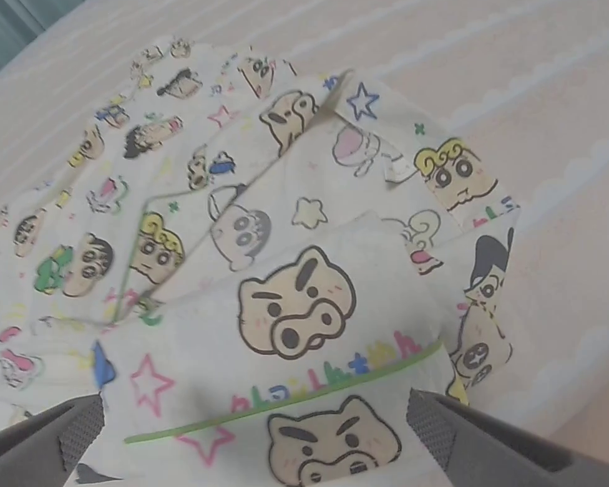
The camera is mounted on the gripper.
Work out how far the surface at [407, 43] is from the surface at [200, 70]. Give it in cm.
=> 19.6
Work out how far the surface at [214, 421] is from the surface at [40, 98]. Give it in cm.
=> 64.9
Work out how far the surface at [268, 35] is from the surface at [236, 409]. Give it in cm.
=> 33.9
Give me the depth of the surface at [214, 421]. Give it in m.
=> 0.120
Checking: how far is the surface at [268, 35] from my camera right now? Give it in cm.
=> 30.3
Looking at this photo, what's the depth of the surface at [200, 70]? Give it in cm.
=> 28.6
